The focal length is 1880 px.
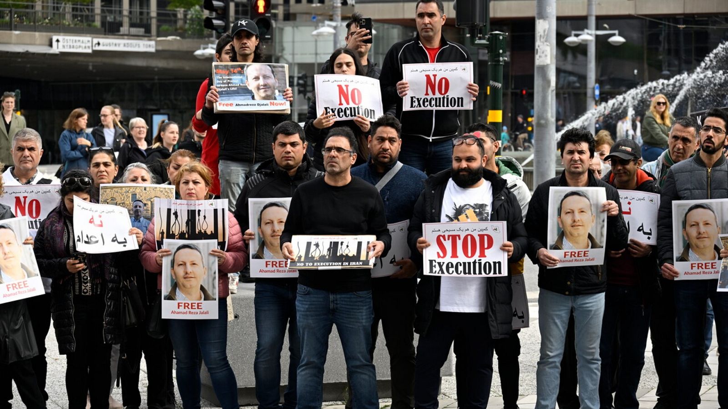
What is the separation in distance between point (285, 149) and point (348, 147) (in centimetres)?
89

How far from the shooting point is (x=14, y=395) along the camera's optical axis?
1659 centimetres

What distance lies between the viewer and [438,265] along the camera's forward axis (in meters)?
12.9

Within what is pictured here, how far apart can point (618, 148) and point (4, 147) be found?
58.5 ft

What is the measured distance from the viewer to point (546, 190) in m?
13.6

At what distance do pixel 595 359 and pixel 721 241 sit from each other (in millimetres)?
1249

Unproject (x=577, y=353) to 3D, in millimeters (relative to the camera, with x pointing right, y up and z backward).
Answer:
(1553, -1083, -13641)

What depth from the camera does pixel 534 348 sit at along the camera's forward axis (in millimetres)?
19266

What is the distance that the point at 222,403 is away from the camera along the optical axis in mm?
13555

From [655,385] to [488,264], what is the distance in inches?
181

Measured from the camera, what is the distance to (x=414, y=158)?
15.7 m

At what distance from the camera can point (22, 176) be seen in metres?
15.2

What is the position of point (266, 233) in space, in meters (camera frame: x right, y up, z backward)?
(-0.71, -0.21, -13.65)

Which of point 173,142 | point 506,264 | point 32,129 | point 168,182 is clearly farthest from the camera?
point 173,142

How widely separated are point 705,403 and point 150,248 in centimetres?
497

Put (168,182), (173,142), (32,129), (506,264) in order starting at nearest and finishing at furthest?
(506,264)
(32,129)
(168,182)
(173,142)

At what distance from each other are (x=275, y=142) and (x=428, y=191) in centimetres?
126

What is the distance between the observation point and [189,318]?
13258 millimetres

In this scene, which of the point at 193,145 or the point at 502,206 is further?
the point at 193,145

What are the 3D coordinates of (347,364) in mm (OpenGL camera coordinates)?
(-116, -1115, -13078)

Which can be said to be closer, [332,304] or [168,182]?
[332,304]

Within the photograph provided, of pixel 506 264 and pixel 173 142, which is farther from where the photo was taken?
pixel 173 142

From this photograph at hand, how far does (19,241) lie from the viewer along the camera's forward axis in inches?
525
